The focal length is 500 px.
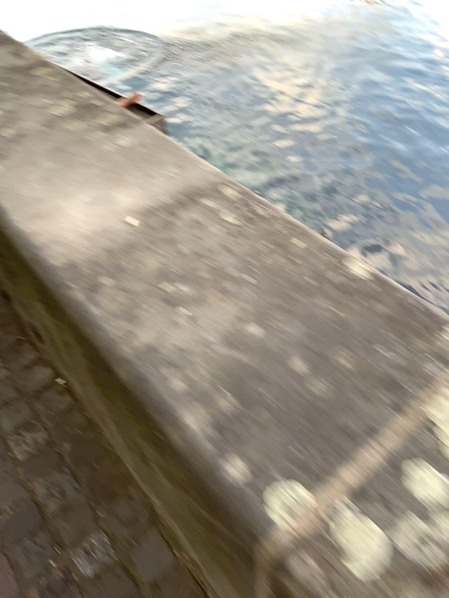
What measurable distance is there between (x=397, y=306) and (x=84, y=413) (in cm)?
103

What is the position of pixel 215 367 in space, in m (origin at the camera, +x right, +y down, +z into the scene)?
(-0.01, 0.10, 0.71)

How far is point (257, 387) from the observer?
0.68 m

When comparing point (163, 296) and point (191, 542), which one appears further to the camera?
point (191, 542)

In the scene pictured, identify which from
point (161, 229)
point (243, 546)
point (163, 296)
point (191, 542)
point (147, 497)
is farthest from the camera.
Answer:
point (147, 497)

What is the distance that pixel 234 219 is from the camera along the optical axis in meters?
0.94

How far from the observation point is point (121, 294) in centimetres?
82

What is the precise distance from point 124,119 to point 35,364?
839 mm

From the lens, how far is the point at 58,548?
121cm

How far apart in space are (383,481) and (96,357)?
523mm

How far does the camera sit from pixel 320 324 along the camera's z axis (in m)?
0.75

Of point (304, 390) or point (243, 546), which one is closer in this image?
point (243, 546)

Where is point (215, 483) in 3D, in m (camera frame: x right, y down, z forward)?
(-0.01, 0.23, 0.61)

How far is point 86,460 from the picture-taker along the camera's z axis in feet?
4.50

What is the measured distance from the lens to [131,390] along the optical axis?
0.73 metres

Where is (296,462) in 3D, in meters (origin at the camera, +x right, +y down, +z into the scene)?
(0.09, 0.20, 0.60)

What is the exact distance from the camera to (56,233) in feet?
3.12

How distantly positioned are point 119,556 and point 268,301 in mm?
792

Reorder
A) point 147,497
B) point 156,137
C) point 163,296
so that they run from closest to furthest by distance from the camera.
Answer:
point 163,296 → point 156,137 → point 147,497

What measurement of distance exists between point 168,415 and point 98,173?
643 mm

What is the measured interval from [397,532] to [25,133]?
1195 mm

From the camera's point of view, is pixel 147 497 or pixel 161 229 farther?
pixel 147 497

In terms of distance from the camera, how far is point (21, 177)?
1106 mm
